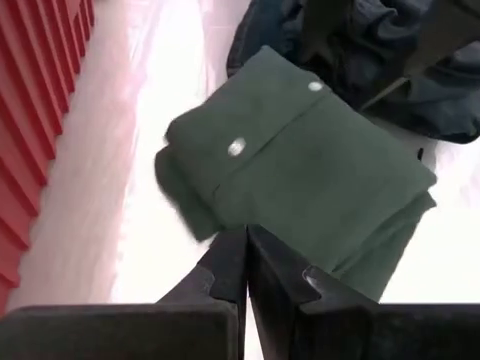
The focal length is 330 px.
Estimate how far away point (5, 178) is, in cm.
22.6
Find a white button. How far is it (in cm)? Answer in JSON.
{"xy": [235, 149], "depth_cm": 28.1}
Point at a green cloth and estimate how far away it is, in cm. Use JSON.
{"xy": [324, 180], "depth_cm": 26.3}
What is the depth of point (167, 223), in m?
0.307
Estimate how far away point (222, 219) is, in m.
0.274
